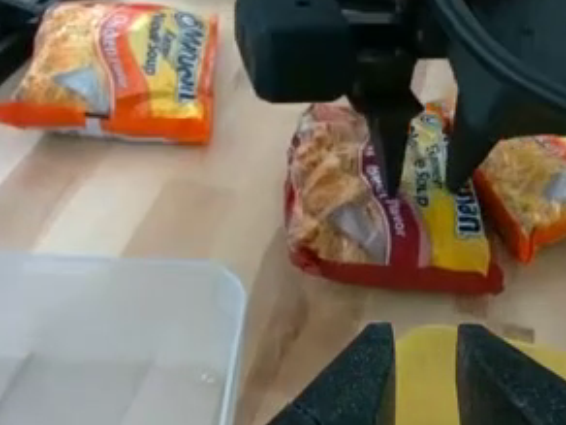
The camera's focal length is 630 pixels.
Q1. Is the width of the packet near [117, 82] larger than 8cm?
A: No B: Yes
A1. B

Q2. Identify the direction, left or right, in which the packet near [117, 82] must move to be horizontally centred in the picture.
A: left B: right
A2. B

